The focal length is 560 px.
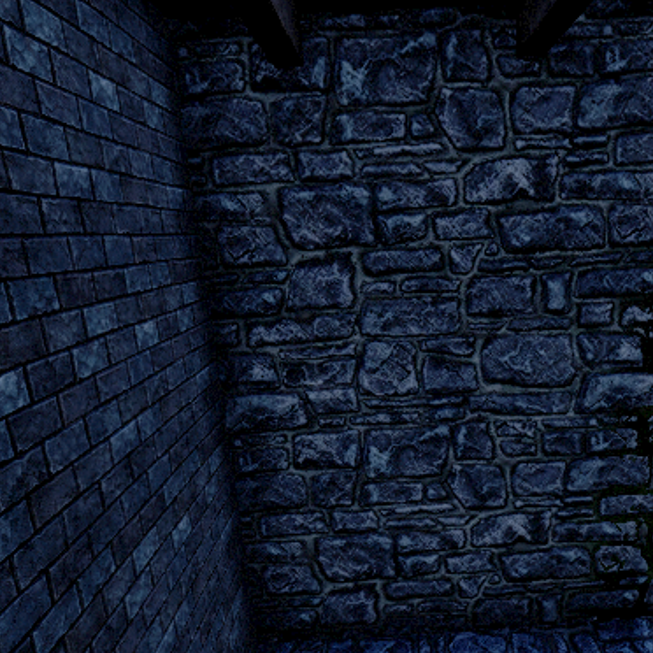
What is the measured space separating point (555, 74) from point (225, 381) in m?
4.00

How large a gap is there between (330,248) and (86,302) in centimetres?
237

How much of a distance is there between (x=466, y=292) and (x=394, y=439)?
160 cm

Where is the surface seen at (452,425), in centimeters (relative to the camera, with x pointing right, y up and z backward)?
(125, -99, -534)

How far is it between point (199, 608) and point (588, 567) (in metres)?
3.92

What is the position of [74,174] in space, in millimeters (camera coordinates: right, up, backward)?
(-1326, 795, -3399)

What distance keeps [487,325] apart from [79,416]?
3477 mm

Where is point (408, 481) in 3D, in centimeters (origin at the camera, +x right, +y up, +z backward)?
(84, -158, -548)

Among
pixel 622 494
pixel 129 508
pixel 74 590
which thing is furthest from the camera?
pixel 622 494

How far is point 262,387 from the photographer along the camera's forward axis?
216 inches

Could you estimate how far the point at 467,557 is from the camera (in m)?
5.54

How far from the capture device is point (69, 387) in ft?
10.2

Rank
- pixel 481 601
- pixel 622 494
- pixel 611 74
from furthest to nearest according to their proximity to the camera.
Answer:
pixel 481 601
pixel 622 494
pixel 611 74

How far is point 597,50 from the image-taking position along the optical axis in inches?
185

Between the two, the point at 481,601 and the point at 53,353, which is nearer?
the point at 53,353

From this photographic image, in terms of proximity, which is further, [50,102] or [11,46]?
[50,102]

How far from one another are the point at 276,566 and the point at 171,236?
3.44 meters

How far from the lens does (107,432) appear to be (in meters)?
3.42

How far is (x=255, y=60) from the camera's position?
5.06 m

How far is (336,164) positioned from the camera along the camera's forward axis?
16.7 feet

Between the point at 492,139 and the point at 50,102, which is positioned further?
the point at 492,139

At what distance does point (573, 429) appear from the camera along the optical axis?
5206mm

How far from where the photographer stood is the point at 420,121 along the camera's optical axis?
496 centimetres
